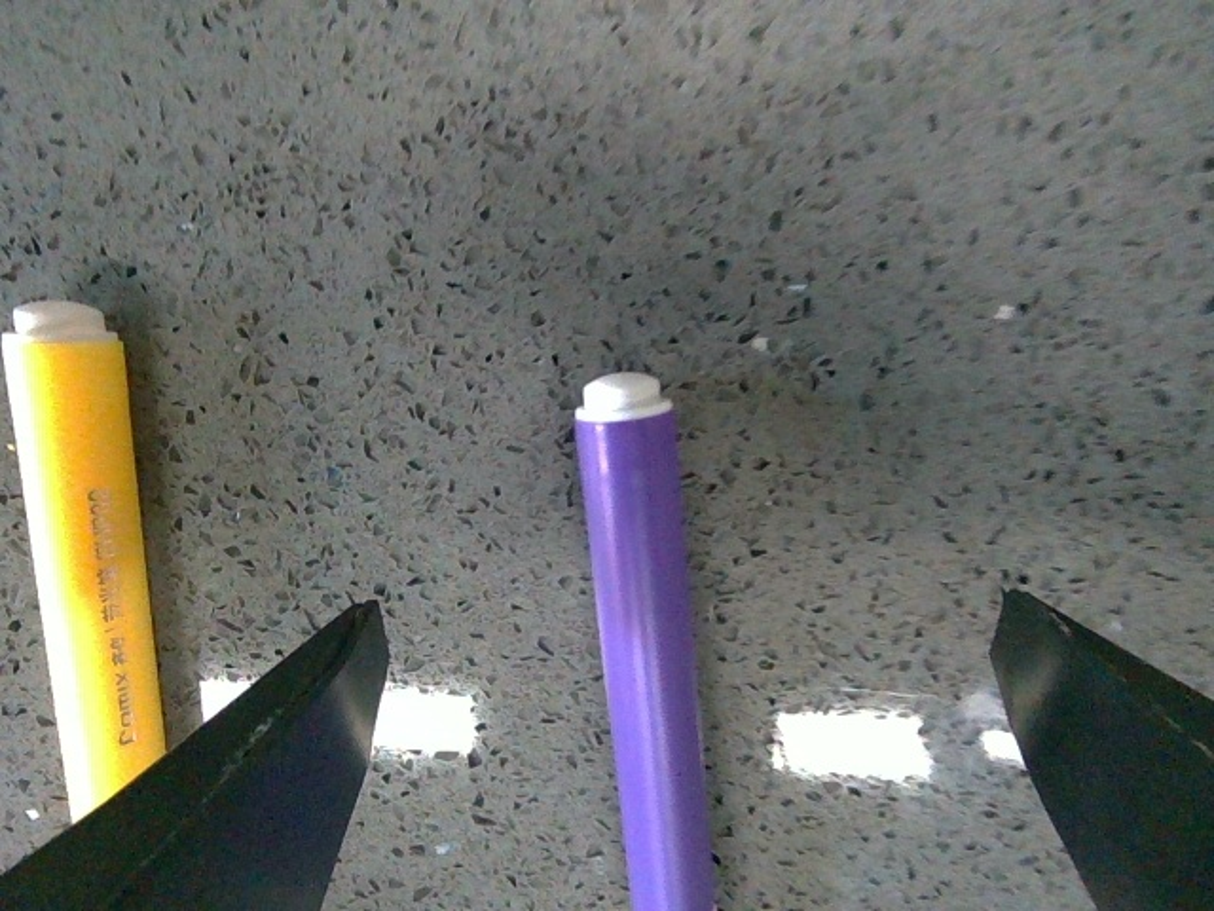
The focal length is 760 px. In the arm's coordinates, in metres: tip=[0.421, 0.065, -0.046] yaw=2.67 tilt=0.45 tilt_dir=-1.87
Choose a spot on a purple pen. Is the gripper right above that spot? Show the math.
Purple pen: pixel (626, 418)
Spot straight below the gripper: (670, 591)
Error right in the image ≈ -0.007 m
Error up in the image ≈ 0.028 m
Image right, in the arm's axes = (cos(yaw), sin(yaw)) = (cos(2.67), sin(2.67)) = (-0.891, 0.454)
Image up, in the arm's axes = (-sin(yaw), cos(yaw)) = (-0.454, -0.891)
Move = error right · image right + error up · image up = -0.007 · (-0.891, 0.454) + 0.028 · (-0.454, -0.891) = (-0.006, -0.028) m
Target = tip + move = (0.421, 0.065) + (-0.006, -0.028) = (0.415, 0.037) m
Length of the move = √((-0.006)² + (-0.028)²) = 0.029 m
Lined up (within 0.02 m)? 0.029 ≥ 0.02, so no
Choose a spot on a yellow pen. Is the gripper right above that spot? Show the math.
Yellow pen: pixel (65, 365)
Spot straight below the gripper: (670, 591)
Error right in the image ≈ -0.096 m
Error up in the image ≈ 0.033 m
Image right, in the arm's axes = (cos(yaw), sin(yaw)) = (cos(2.67), sin(2.67)) = (-0.891, 0.454)
Image up, in the arm's axes = (-sin(yaw), cos(yaw)) = (-0.454, -0.891)
Move = error right · image right + error up · image up = -0.096 · (-0.891, 0.454) + 0.033 · (-0.454, -0.891) = (0.071, -0.073) m
Target = tip + move = (0.421, 0.065) + (0.071, -0.073) = (0.492, -0.008) m
Length of the move = √(0.071² + (-0.073)²) = 0.102 m
Lined up (within 0.02 m)? 0.102 ≥ 0.02, so no
